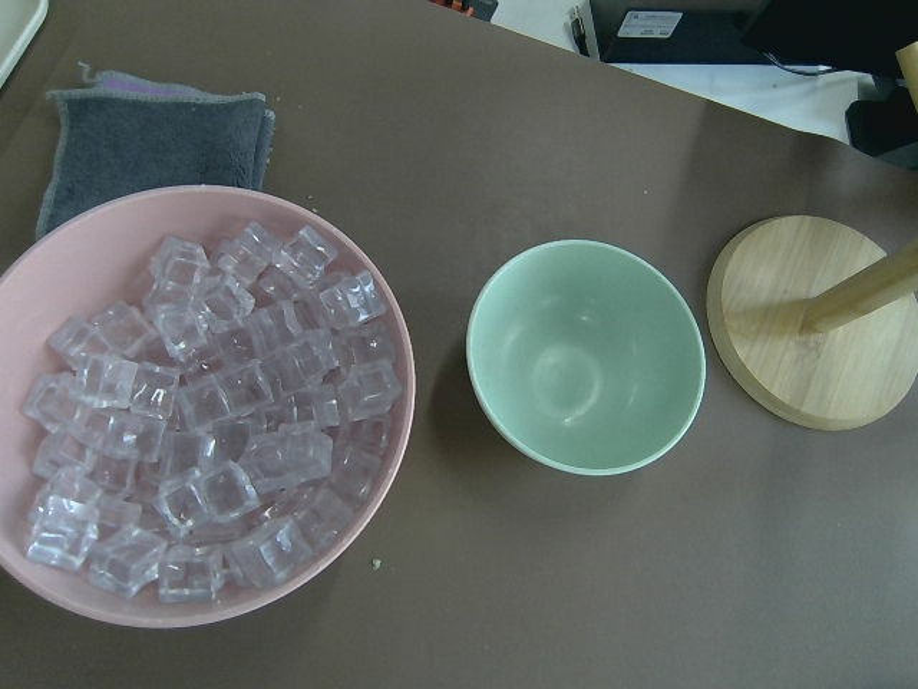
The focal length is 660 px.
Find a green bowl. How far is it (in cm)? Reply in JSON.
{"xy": [584, 350], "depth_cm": 40.8}
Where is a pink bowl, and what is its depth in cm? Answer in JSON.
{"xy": [88, 264], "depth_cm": 32.7}
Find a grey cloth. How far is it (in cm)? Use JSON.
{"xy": [135, 135], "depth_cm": 41.9}
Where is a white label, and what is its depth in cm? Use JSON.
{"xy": [639, 25], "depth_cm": 58.1}
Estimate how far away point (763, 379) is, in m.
0.421
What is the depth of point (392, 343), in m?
0.315
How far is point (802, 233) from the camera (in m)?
0.457
